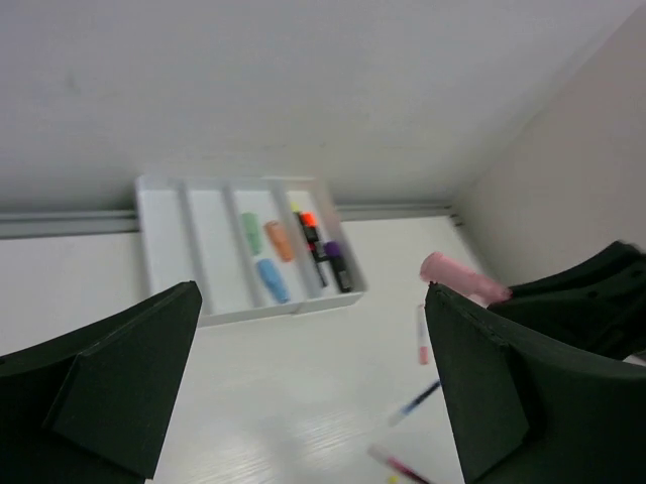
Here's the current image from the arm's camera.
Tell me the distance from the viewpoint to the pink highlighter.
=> 339 mm
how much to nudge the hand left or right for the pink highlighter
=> Right by 105 mm
